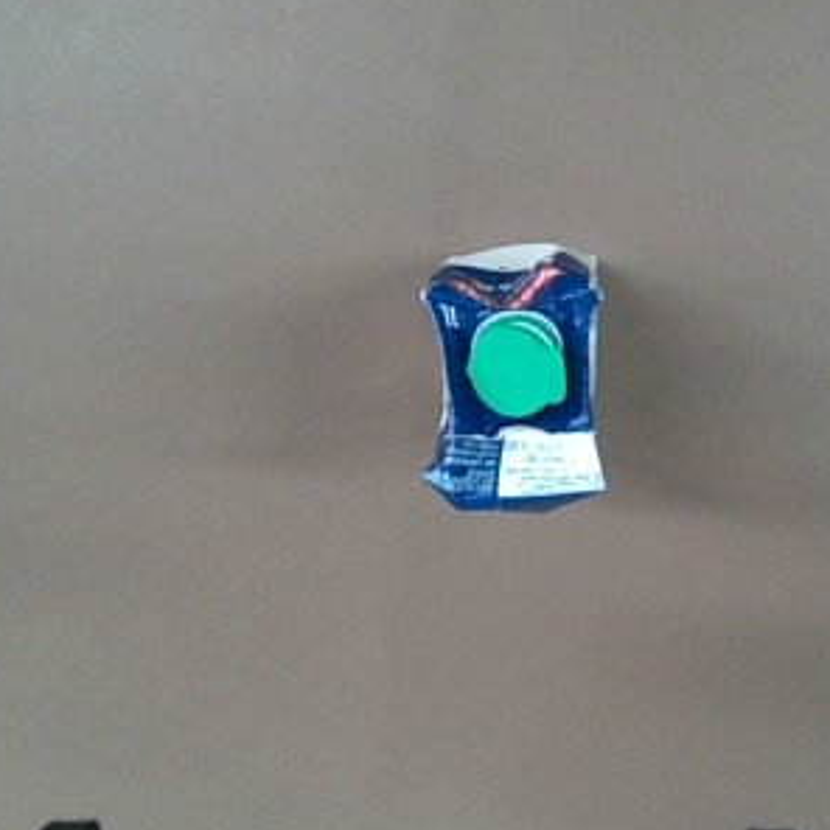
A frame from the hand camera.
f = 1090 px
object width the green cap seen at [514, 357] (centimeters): 3
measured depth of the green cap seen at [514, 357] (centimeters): 35
